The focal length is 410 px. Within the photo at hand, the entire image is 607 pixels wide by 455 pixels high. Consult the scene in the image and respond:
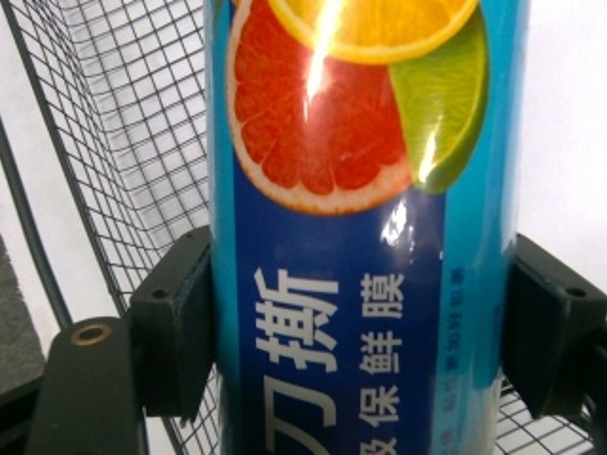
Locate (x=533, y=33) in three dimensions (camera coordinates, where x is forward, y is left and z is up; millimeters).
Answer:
(243, -138, 116)

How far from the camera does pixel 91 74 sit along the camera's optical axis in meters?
0.26

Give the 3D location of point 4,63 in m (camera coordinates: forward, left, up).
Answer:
(0.261, 0.190, 0.105)

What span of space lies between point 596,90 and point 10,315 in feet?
3.55

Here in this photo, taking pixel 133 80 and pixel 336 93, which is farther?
pixel 133 80

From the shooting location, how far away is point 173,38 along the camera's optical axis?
0.26 meters

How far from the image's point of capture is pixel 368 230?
0.06m

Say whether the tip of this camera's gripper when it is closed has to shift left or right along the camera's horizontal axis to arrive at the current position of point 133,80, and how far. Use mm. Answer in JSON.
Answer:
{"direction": "left", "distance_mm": 115}

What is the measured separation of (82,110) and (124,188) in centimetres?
5.3

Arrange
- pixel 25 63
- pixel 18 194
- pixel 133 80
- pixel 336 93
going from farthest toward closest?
pixel 133 80, pixel 25 63, pixel 18 194, pixel 336 93

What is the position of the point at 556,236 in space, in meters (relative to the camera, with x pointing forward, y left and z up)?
(0.228, -0.141, -0.005)

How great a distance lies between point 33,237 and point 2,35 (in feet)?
0.69

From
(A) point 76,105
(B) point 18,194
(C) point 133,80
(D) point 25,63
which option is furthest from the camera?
(C) point 133,80

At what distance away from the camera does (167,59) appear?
25.6 centimetres

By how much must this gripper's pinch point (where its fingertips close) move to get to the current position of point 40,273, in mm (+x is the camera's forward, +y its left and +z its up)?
(11, 90, -7)

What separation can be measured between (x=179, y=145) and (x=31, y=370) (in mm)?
892

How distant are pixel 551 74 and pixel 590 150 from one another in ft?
0.16

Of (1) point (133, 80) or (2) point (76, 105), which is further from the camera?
(1) point (133, 80)

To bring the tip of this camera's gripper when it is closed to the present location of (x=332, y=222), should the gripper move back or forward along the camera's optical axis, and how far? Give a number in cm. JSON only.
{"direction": "back", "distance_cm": 5.7}

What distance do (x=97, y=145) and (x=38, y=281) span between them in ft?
0.29

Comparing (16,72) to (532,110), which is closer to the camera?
(532,110)

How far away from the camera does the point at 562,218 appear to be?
0.750 feet

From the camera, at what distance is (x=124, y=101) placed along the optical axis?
0.25 m

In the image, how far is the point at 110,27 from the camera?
0.26m

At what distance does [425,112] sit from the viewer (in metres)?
0.05

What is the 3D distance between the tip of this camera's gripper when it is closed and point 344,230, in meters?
0.06

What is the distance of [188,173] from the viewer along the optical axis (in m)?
0.25
